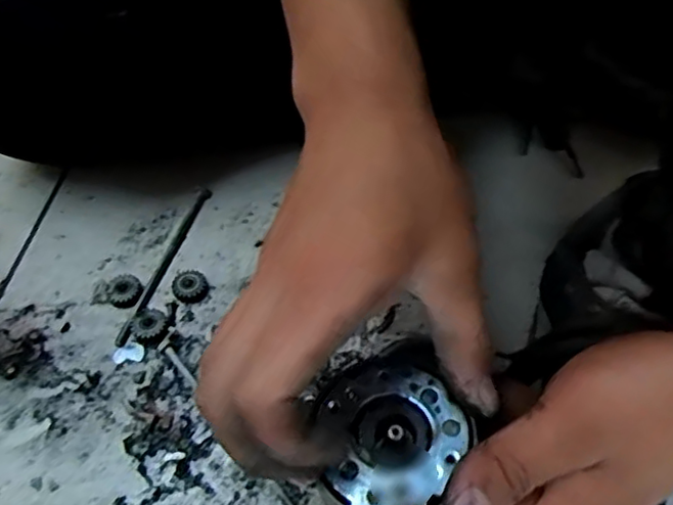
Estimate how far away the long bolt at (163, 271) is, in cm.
42.3
